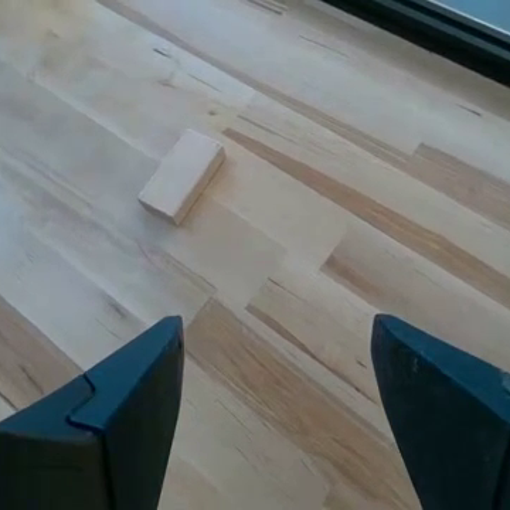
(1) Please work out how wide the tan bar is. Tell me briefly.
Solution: 3.4 centimeters
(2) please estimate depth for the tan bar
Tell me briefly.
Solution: Roughly 30.0 centimeters.
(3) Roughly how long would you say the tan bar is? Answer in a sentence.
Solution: It's 6.2 centimeters long.
